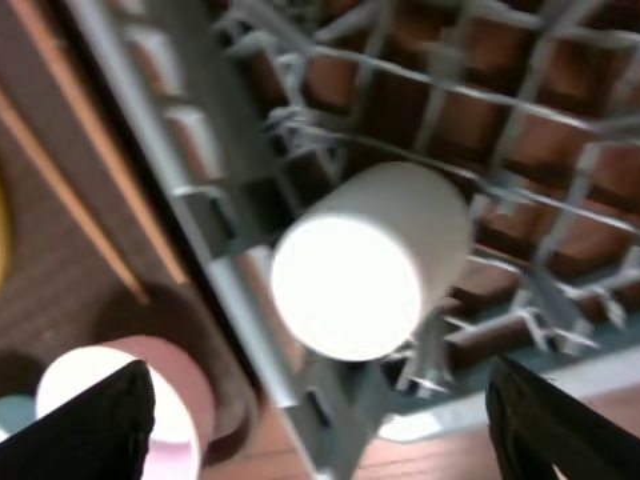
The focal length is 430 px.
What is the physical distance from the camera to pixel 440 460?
266 mm

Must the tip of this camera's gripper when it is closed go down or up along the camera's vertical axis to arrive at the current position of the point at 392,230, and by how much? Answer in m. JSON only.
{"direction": "up", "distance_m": 0.038}

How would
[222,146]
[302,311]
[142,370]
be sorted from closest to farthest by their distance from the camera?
[142,370]
[302,311]
[222,146]

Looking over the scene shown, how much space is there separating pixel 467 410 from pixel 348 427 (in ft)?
0.271

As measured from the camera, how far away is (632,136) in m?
0.203

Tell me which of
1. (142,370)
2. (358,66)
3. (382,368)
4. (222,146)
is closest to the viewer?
(142,370)

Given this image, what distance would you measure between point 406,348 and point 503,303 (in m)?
0.059

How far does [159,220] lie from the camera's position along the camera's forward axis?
28.3cm

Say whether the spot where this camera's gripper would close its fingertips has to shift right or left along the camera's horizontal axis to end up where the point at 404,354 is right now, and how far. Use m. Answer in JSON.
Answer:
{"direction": "right", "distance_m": 0.050}

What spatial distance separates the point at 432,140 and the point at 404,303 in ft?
0.372

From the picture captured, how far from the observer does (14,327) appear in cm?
34.0

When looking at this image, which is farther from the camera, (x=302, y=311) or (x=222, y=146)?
(x=222, y=146)

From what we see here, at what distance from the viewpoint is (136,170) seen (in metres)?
0.281

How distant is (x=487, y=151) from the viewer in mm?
223

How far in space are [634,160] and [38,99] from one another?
358 mm

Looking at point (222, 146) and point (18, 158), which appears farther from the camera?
point (18, 158)

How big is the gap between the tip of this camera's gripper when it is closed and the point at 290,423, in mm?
87

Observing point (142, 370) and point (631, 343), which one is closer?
point (142, 370)

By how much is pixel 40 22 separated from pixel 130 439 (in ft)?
0.979

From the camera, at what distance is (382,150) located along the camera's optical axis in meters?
0.228

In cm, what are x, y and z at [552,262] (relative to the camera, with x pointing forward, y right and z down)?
(22.8, 12.2, 1.2)

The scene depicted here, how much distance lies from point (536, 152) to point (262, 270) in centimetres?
14.9

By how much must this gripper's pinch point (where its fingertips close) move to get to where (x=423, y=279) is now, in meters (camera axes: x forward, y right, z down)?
(0.048, 0.036, -0.021)

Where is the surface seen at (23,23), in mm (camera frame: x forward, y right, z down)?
(280, -197, -144)

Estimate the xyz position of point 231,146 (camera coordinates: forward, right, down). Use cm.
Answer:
(20.8, -4.3, -4.5)

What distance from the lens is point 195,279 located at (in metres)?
0.285

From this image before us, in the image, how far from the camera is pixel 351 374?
237 millimetres
